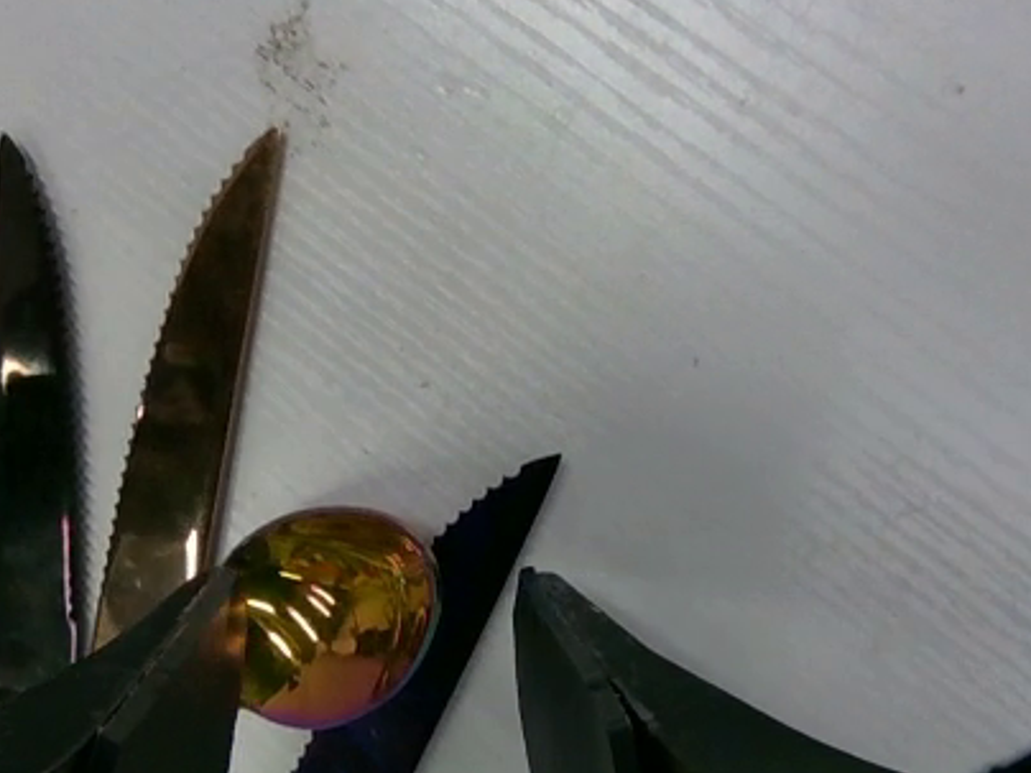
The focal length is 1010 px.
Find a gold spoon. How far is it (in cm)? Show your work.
Position in the image: (335, 582)
Edges: (326, 507), (349, 718)
Apparent span = √((349 − 326)² + (718 − 507)²) = 212 px
Actual span ≈ 3.3 cm
Distance = focal length × actual span / apparent span = 1010 × 3.3 / 212 = 15.7 cm
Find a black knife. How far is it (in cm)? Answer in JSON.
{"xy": [34, 570], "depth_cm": 18.5}
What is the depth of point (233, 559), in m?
0.159
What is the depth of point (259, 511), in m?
0.172
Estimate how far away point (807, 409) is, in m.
0.143
